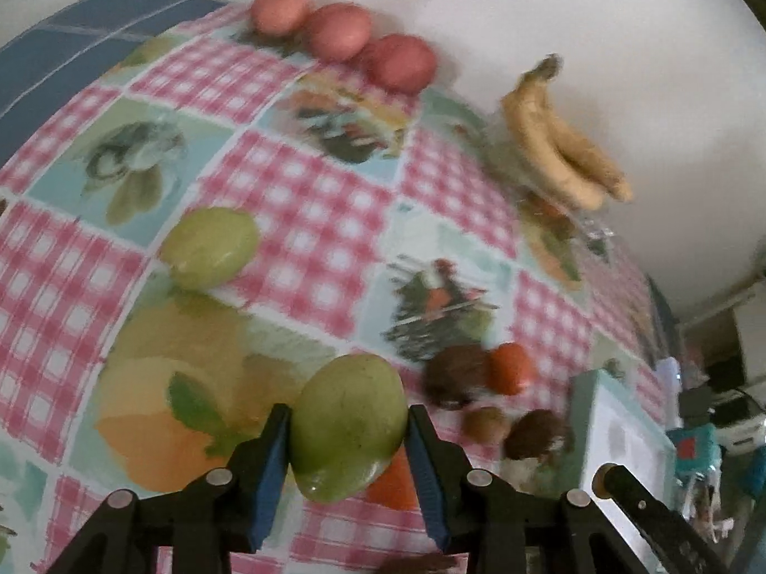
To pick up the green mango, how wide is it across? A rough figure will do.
The green mango: about 0.04 metres.

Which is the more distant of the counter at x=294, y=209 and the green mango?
It would be the counter.

